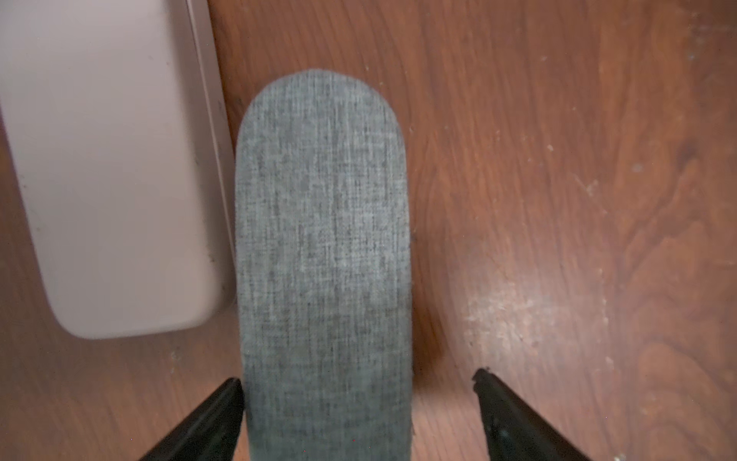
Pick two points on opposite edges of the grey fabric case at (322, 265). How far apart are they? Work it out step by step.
Real size ≈ 5.8 cm
Opposite edges: (235, 267), (410, 264)
Size in pixels = √((410 - 235)² + (267 - 264)²) = 175 px
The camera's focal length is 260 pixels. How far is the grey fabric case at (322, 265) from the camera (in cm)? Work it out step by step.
Depth = focal length · real size / size in pixels = 260 · 5.8 / 175 = 8.6 cm
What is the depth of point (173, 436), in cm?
6.8
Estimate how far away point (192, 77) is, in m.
0.094
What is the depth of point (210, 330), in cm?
12.3
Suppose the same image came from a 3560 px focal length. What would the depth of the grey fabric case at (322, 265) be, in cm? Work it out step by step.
Depth = focal length · real size / size in pixels = 3560 · 5.8 / 175 = 118.0 cm
